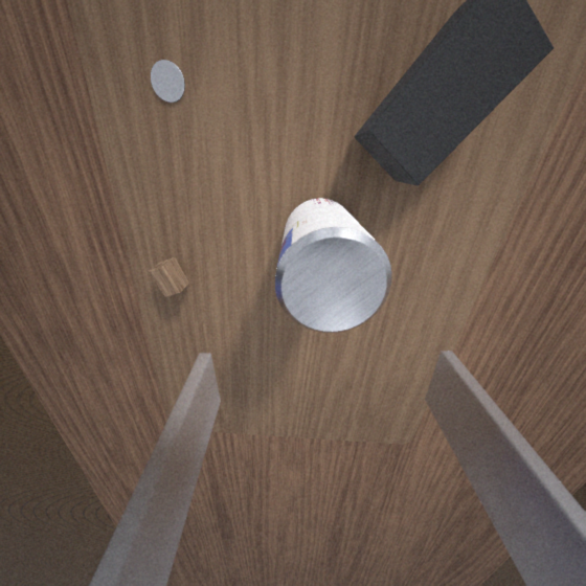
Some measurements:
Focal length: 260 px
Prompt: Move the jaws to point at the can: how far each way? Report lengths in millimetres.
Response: Shift 10 millimetres to the right and 12 millimetres up.

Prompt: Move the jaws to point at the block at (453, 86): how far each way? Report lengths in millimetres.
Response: Shift 89 millimetres to the right and 103 millimetres up.

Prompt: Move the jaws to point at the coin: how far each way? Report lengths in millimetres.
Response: Shift 106 millimetres to the left and 116 millimetres up.

